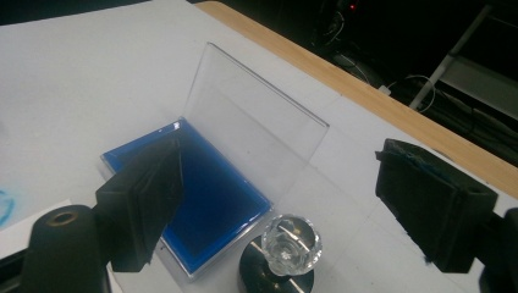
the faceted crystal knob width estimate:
34 millimetres
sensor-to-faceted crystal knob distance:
147 millimetres
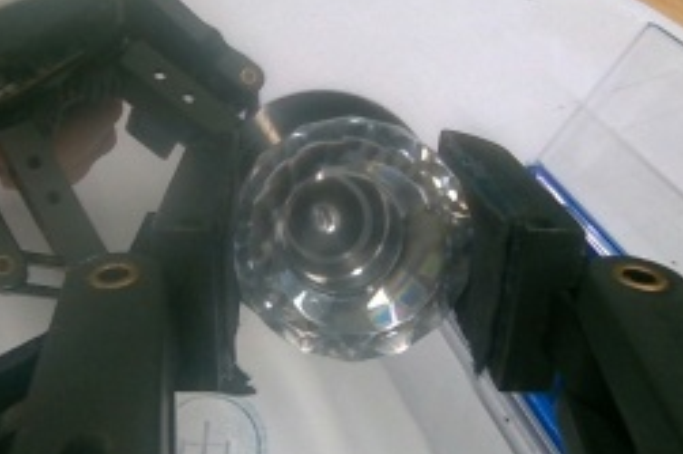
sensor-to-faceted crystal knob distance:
87 millimetres
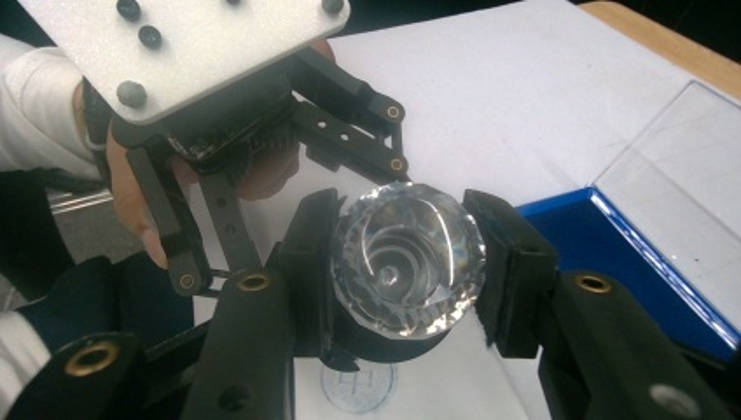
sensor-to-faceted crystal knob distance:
86 millimetres
